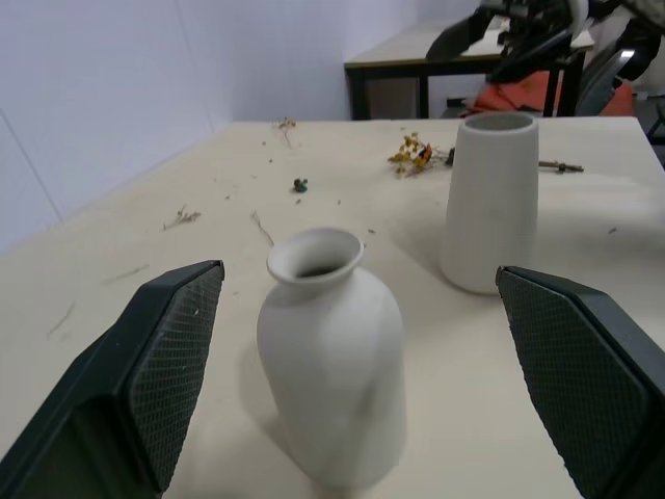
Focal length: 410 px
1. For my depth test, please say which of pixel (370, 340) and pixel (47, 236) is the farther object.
Pixel (47, 236).
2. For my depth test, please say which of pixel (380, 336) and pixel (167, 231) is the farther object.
Pixel (167, 231).
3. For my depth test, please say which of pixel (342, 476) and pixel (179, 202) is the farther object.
Pixel (179, 202).
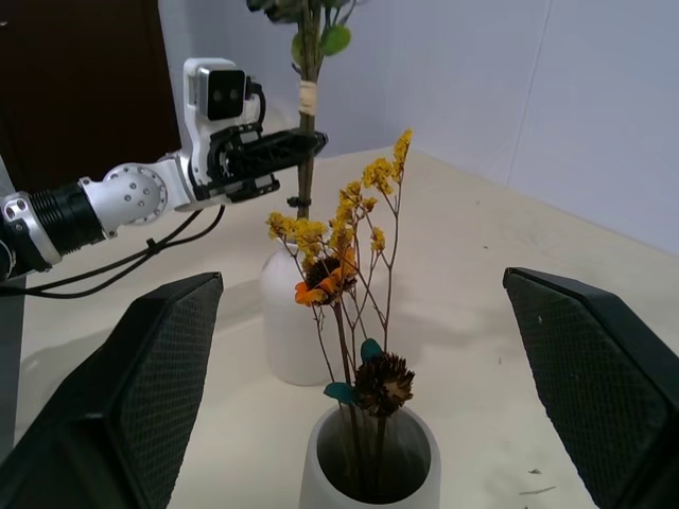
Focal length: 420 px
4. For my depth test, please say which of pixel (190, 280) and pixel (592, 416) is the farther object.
Pixel (190, 280).
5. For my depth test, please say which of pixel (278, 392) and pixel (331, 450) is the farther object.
Pixel (278, 392).
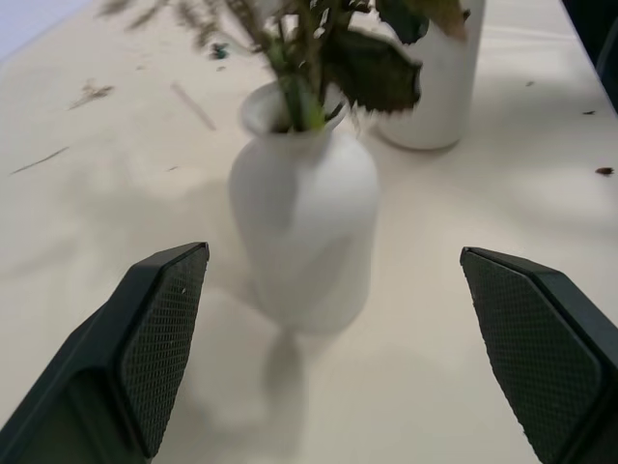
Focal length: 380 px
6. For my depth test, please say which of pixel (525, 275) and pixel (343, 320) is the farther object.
Pixel (343, 320).
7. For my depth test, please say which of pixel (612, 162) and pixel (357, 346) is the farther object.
Pixel (612, 162).
